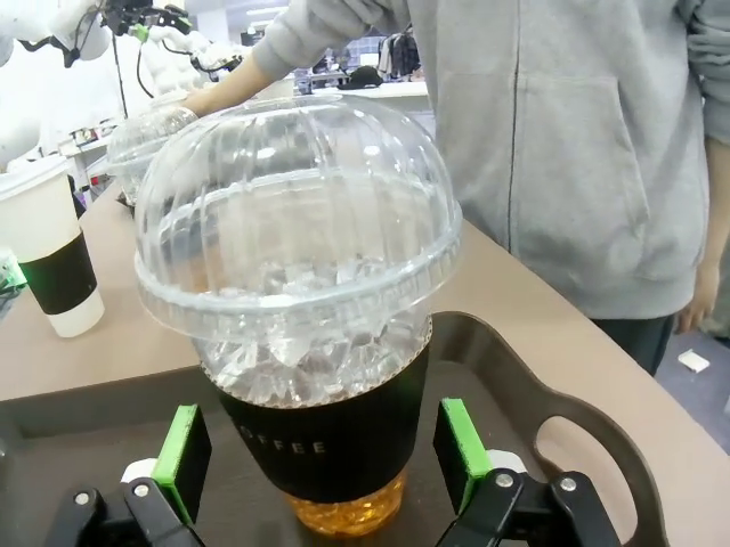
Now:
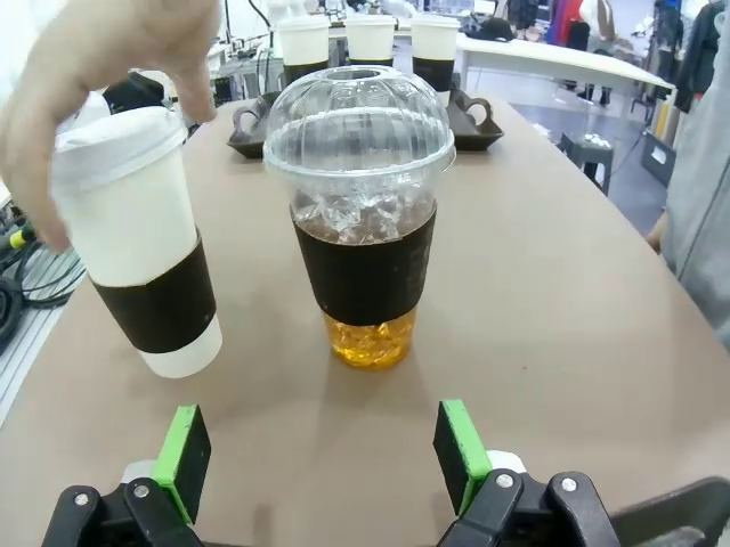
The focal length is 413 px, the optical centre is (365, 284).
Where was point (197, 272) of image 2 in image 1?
[81, 253]
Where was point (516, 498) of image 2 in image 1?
on the gripper
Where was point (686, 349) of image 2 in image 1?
[458, 256]
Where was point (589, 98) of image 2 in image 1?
hidden
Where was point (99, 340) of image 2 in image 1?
[26, 330]
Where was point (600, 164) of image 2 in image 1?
hidden
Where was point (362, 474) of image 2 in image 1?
[181, 358]
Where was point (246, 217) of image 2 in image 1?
[128, 244]
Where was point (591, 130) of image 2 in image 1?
hidden
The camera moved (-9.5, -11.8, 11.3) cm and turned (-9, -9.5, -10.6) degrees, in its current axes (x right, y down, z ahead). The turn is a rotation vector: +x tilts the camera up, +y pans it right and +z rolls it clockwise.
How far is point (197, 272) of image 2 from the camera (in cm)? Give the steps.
Same point in image 1: (81, 253)
Lens distortion: too large to triangulate
Estimated depth: about 23.3 cm
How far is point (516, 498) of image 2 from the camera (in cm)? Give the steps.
Same point in image 1: it moves with the camera, so can't triangulate
Estimated depth: about 8.1 cm
